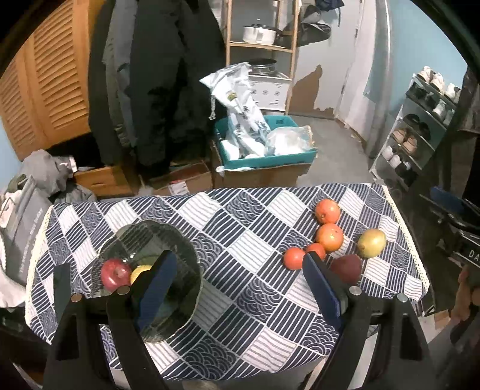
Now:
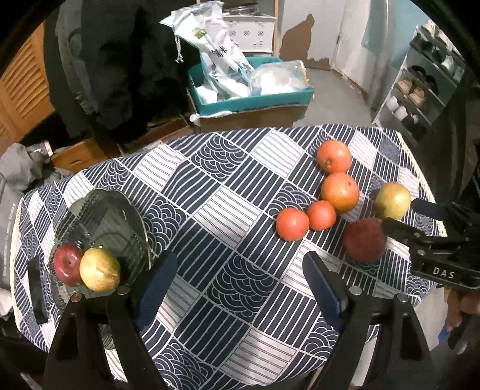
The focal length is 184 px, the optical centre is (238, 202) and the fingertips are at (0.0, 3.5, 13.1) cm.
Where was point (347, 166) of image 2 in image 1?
[336, 218]
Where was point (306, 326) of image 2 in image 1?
[303, 328]
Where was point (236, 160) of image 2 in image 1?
[257, 211]
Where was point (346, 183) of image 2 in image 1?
[333, 231]
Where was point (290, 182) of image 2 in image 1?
[294, 230]
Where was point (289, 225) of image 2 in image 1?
[293, 259]
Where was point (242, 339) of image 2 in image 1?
[259, 334]
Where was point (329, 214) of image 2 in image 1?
[321, 252]
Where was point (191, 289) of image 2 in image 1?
[225, 298]
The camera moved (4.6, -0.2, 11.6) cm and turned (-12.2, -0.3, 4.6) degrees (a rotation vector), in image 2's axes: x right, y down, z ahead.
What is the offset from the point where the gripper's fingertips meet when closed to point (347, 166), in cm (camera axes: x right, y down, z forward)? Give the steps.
Same point in image 1: (336, 218)
Lens distortion: too large to triangulate
Depth by eye ~ 26.7 cm
Right of the camera ~ 18.2 cm
Down from the camera ~ -6.0 cm
From the fingertips = (right, down, depth) - fingertips = (18.2, -6.0, 26.7) - (0.0, 3.5, 13.1) = (18.2, -9.5, 13.6) cm
Between the fingers? no
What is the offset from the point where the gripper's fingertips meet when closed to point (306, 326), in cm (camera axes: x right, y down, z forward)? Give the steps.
Same point in image 1: (303, 328)
Lens distortion: too large to triangulate
Depth by eye ~ 18.7 cm
Right of the camera ~ 8.8 cm
Down from the camera ~ 16.0 cm
From the fingertips = (right, down, depth) - fingertips = (8.8, 16.0, 18.7) - (0.0, 3.5, 13.1) = (8.8, 12.5, 5.6) cm
Between the fingers? no
